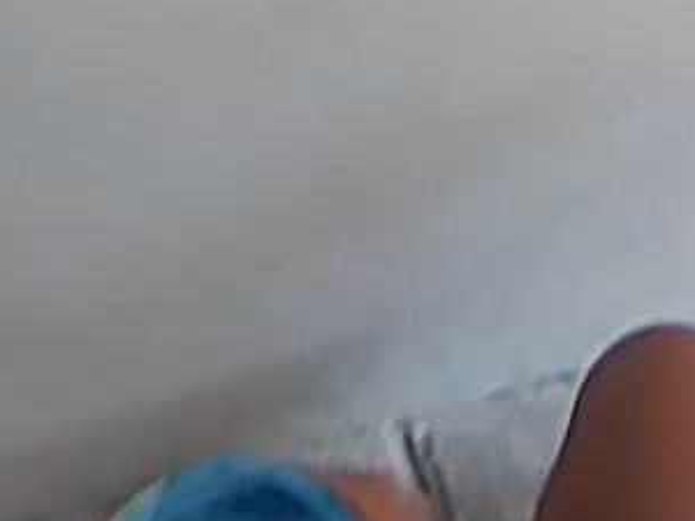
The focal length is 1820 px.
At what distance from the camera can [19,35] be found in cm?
61.7

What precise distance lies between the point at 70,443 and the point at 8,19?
39.7 centimetres

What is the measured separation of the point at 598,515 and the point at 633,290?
0.196 meters

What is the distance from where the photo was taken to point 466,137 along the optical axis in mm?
744

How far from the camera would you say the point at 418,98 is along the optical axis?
0.717m

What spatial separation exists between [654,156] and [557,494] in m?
0.161

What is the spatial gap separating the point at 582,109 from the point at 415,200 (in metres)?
0.085

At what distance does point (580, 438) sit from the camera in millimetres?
830

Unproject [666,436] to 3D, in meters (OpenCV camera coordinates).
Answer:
(0.141, 0.078, 0.797)

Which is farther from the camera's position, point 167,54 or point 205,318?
point 205,318

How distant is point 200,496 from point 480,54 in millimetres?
205

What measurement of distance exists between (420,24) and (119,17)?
0.115 metres

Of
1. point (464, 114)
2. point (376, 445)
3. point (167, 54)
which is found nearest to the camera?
point (167, 54)

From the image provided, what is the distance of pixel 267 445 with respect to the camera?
3.241 feet

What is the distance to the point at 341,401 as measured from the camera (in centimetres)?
98.6

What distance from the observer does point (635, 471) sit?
801mm

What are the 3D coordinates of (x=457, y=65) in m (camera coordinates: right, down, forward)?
(0.042, -0.075, 0.701)

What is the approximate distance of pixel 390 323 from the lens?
946 mm

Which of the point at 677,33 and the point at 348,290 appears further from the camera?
the point at 348,290

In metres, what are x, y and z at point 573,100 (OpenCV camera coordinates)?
(0.092, -0.065, 0.742)

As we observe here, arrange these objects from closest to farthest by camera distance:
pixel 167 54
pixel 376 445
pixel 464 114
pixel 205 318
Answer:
1. pixel 167 54
2. pixel 464 114
3. pixel 205 318
4. pixel 376 445

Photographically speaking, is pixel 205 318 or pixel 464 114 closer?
pixel 464 114

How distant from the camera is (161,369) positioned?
35.93 inches
